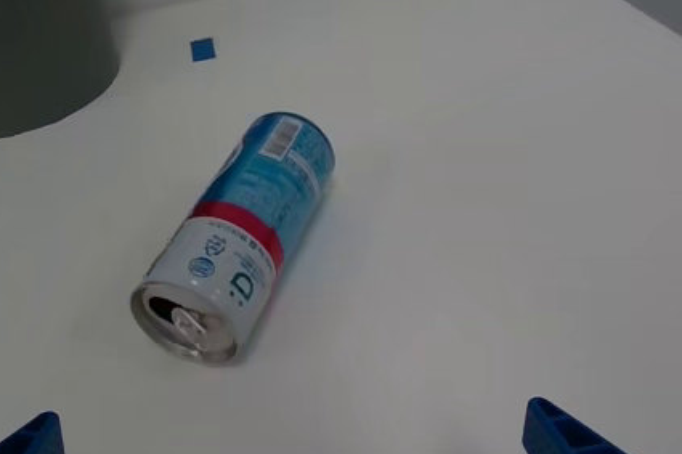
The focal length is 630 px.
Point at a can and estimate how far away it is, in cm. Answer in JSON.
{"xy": [209, 289], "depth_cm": 25.7}
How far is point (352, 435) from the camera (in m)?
0.254
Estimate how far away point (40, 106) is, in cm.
44.5
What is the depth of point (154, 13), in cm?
57.6
